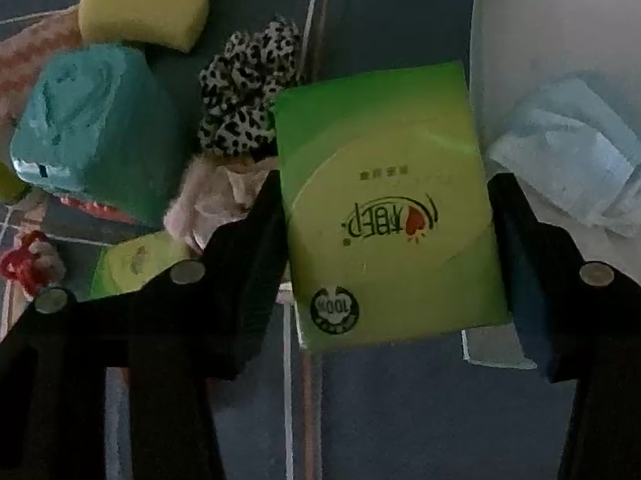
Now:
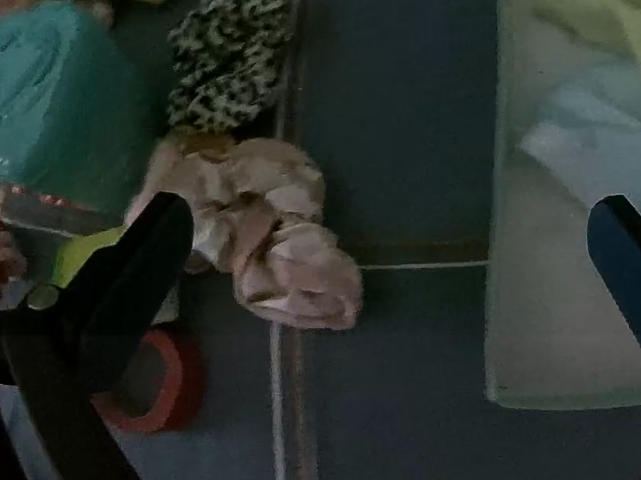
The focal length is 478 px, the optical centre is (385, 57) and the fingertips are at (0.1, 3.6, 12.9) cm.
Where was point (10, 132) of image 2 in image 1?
[69, 146]
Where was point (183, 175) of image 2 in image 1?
[215, 183]
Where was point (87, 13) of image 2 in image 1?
[132, 53]
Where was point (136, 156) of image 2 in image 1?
[171, 173]
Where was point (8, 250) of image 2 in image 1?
[49, 258]
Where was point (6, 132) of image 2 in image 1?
[66, 147]
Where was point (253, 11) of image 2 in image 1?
[269, 55]
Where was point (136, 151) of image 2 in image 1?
[170, 169]
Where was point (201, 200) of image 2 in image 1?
[229, 203]
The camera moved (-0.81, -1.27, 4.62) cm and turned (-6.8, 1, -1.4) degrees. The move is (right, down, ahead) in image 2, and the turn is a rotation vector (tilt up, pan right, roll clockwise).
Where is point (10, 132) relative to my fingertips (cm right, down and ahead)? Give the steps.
Match in image 1: (69, 146)
Lens distortion: significant, but it mostly cancels in the depth
With the camera's turn undone = (69, 146) rotated by (6.8, -1, 1.4) degrees = (60, 81)
Parallax in y = 81 - 132 = -51 px
Pixels from centre = 81 - 57 = 24 px
Depth = (focal length * move down - pixels from centre * move ahead) / parallax = (478 * (-1.27) - 24 * 4.62) / (-51) = (-607.06 - 110.88) / (-51) = -717.94 / (-51) = 14.1 cm
Right of the camera ~ -14.5 cm
Down from the camera ~ 2.9 cm
Offset = (right, down, depth) - fingertips = (-14.5, 2.9, 14.1) - (0.1, 3.6, 12.9) = (-14.6, -0.7, 1.2) cm
Between the fingers? no
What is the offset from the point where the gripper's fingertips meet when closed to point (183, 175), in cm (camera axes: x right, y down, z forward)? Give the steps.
Match in image 1: (215, 183)
Lens distortion: significant, but it mostly cancels in the depth
With the camera's turn undone = (215, 183) rotated by (6.8, -1, 1.4) degrees = (207, 120)
Parallax in y = 120 - 175 = -55 px
Pixels from centre = 120 - 57 = 63 px
Depth = (focal length * move down - pixels from centre * move ahead) / parallax = (478 * (-1.27) - 63 * 4.62) / (-55) = (-607.06 - 291.06) / (-55) = -898.12 / (-55) = 16.3 cm
Right of the camera ~ -7.6 cm
Down from the camera ~ 4.4 cm
Offset = (right, down, depth) - fingertips = (-7.6, 4.4, 16.3) - (0.1, 3.6, 12.9) = (-7.7, 0.8, 3.4) cm
Between the fingers? no
